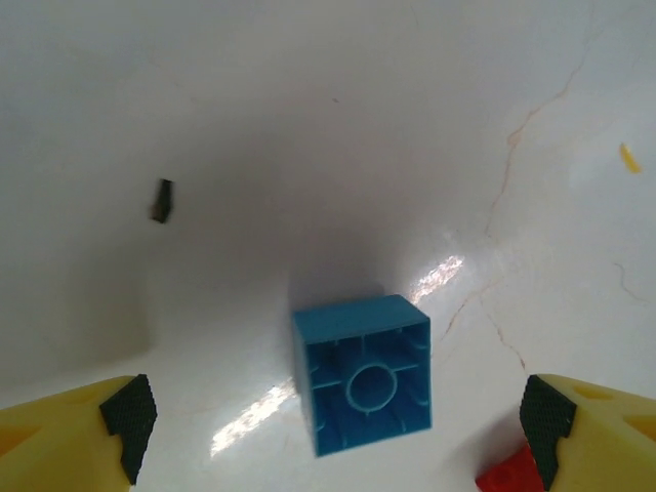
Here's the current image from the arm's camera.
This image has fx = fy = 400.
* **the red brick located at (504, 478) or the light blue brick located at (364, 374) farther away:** the red brick
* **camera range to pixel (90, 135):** 92 millimeters
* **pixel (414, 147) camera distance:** 112 millimeters
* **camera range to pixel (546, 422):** 83 millimeters
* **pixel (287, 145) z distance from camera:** 104 millimeters
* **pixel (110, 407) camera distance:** 79 millimeters
